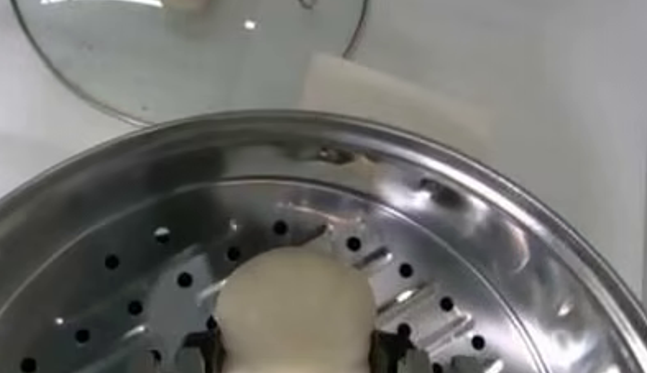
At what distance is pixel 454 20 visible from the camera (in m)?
0.464

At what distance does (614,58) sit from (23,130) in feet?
1.587

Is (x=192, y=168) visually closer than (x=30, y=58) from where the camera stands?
Yes

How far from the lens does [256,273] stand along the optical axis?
8.59 inches

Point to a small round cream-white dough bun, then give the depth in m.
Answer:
(293,324), 0.208 m

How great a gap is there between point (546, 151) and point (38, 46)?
0.404 meters

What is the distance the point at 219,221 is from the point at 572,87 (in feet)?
1.182

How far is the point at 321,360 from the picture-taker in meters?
0.205

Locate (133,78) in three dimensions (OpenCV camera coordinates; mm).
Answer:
(-142, -81, 393)

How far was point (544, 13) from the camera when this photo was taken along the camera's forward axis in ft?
1.593

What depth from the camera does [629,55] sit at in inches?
19.49

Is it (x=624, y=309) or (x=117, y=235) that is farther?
(x=117, y=235)

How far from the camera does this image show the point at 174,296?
0.772 feet

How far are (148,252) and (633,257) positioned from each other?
15.46 inches

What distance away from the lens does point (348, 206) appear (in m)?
0.249

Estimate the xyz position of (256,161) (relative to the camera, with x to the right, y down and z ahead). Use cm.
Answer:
(-3.0, -1.1, 23.5)

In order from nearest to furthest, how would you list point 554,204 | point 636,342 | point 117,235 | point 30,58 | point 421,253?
point 636,342
point 117,235
point 421,253
point 30,58
point 554,204

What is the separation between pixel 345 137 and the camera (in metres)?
0.204
